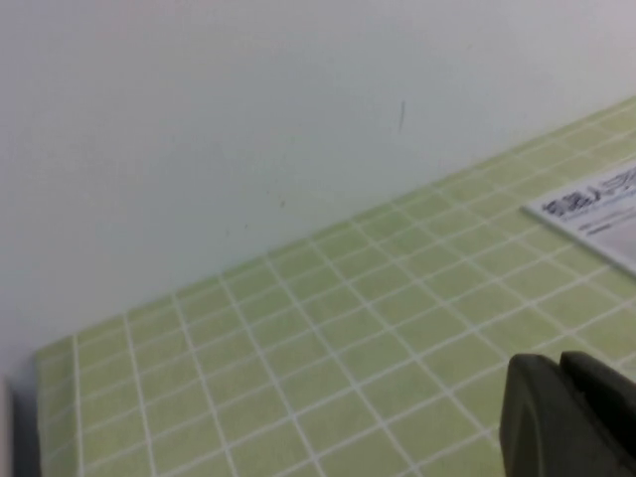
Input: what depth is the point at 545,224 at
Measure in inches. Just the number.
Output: 21.1
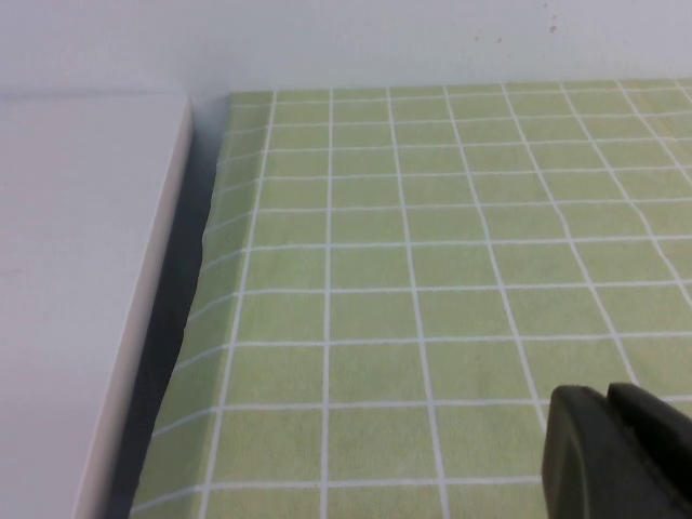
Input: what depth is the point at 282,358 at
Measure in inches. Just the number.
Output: 13.0
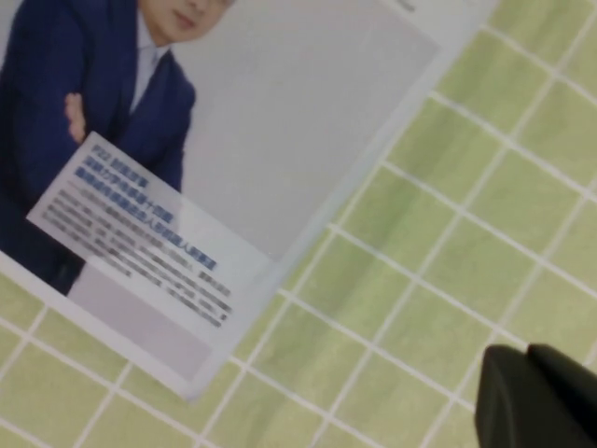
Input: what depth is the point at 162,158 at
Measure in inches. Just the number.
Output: 10.8
